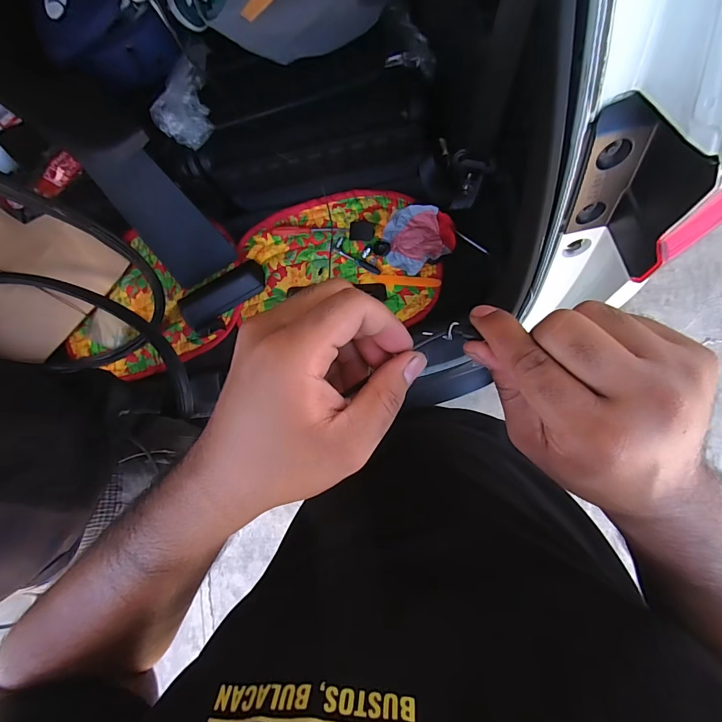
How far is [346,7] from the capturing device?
2.380ft

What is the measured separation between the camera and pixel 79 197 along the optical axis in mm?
930

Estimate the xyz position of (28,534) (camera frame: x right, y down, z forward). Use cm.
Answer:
(-38.2, 19.9, 42.8)

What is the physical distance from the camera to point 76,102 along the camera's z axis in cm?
78.8

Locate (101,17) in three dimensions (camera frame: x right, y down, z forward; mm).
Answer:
(-522, -691, 749)

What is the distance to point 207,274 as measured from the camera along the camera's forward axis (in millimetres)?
935

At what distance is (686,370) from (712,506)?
0.095 m

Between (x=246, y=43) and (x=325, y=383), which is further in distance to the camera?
(x=246, y=43)

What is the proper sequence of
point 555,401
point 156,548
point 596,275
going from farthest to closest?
point 596,275
point 156,548
point 555,401

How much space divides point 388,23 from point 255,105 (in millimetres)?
322

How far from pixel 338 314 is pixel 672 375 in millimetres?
137

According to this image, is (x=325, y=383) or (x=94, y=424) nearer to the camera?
(x=325, y=383)

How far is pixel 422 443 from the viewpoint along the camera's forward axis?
0.344 metres

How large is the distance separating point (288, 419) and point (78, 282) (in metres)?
1.065

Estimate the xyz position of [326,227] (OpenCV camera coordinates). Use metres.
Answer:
(-0.084, -0.328, 0.912)

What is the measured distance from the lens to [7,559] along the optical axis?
1.393 feet

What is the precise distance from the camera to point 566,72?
0.935ft

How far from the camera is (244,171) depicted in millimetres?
823

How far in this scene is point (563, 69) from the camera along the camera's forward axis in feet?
0.933

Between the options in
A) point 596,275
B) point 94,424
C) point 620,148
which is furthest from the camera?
point 94,424

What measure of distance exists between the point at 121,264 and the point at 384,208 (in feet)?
2.335

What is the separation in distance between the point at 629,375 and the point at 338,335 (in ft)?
0.389

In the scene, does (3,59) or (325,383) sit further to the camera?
(3,59)
